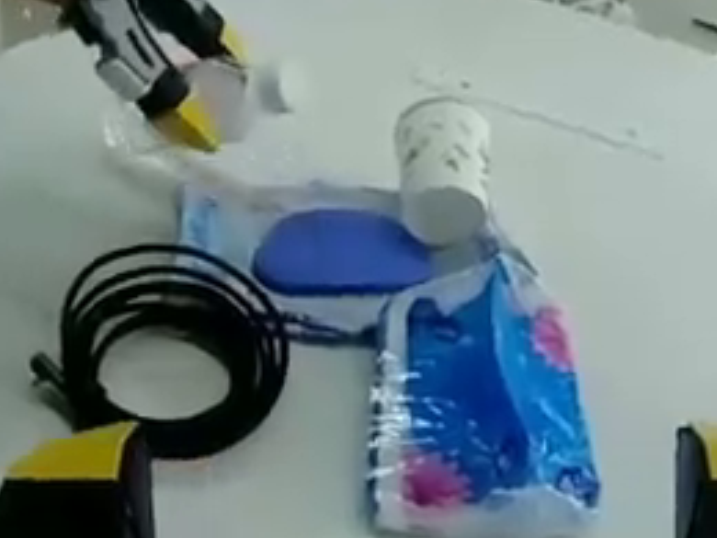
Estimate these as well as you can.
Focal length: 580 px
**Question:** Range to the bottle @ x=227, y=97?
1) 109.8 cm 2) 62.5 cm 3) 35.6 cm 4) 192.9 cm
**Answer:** 3

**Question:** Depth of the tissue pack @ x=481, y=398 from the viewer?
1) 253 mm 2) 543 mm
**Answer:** 1

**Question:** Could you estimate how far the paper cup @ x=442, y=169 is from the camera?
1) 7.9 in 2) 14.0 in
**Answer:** 2

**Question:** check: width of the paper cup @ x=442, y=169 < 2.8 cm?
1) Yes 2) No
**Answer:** 2

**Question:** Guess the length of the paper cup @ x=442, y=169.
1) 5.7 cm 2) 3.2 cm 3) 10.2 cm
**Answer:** 3

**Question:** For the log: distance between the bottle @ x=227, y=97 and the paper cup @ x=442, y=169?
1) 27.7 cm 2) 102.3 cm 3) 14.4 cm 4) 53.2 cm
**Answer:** 3

